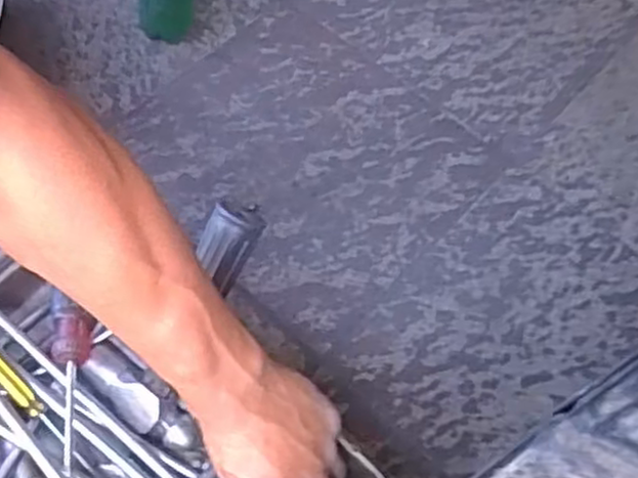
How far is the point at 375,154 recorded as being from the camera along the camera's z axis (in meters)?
0.758

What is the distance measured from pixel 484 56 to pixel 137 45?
0.373 meters

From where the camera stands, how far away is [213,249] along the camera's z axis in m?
0.511

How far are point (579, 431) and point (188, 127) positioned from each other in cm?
47.1

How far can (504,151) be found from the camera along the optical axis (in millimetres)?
794

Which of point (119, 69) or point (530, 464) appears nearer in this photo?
point (530, 464)

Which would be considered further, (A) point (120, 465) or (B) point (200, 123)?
(B) point (200, 123)

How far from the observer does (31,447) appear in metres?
0.513

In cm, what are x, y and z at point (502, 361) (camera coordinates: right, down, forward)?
(15.0, 10.4, 68.0)

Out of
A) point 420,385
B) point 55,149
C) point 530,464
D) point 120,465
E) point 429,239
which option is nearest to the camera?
point 55,149

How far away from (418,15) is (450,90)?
4.33 inches

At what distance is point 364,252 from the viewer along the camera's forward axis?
70.0 cm

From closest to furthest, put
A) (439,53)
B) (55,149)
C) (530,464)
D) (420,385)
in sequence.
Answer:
(55,149), (530,464), (420,385), (439,53)

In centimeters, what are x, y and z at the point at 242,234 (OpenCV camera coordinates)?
(-5.4, -0.3, 51.0)

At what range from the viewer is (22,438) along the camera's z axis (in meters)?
0.515

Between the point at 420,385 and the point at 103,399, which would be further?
the point at 420,385

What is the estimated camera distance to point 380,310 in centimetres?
67.6

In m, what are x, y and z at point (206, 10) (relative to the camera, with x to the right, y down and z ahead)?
(-0.125, -0.252, 0.806)

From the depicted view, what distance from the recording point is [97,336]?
22.33 inches

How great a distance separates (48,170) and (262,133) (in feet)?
1.372

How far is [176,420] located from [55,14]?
468 mm

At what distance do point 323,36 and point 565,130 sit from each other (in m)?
0.265

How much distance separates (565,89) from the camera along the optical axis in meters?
0.843
